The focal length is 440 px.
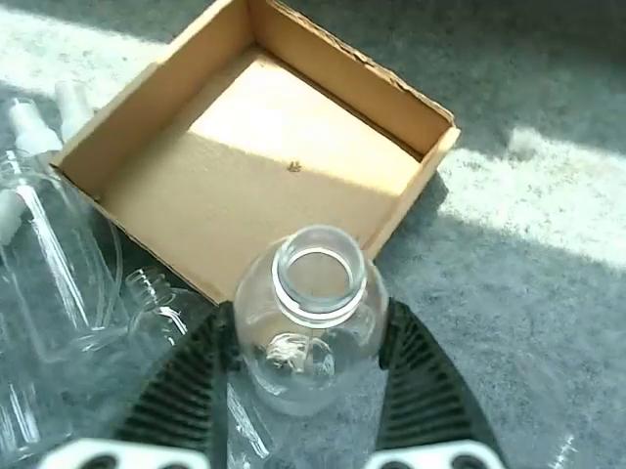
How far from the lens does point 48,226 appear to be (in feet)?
0.828

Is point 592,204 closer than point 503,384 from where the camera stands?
No

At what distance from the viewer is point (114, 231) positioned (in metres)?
0.253

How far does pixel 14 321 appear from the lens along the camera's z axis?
9.28 inches

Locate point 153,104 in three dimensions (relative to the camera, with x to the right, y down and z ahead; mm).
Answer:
(-99, -76, 256)

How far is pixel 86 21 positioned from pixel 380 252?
0.248 meters

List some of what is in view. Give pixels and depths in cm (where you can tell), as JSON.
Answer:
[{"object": "cardboard box", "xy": [148, 209], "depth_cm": 25.7}, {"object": "clear bottle", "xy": [311, 313]}]

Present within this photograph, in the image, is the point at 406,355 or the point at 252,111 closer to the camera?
the point at 406,355

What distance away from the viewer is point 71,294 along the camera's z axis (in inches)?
9.53

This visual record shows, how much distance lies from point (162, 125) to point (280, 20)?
0.315 feet

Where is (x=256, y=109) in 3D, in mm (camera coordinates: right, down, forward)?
(-43, -80, 280)

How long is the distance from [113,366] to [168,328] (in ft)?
0.107

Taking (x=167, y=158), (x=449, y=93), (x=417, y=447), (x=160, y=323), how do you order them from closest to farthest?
(x=417, y=447)
(x=160, y=323)
(x=167, y=158)
(x=449, y=93)

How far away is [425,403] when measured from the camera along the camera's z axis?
0.092m

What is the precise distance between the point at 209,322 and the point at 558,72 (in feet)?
0.989

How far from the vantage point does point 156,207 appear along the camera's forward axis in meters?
0.258

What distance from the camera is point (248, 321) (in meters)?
0.121

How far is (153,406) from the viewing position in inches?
3.35
